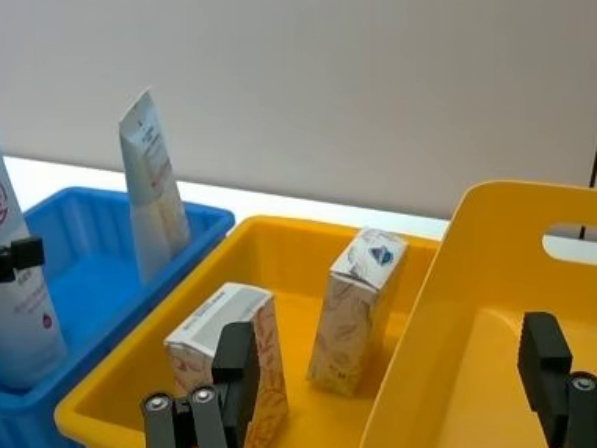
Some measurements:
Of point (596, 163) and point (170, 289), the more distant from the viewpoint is point (596, 163).
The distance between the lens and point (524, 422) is 40.2 centimeters.
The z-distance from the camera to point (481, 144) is 60.3 centimeters.
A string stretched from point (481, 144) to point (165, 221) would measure 31.7 centimeters.
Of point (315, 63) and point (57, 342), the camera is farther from point (315, 63).
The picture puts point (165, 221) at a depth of 47.8 centimeters.
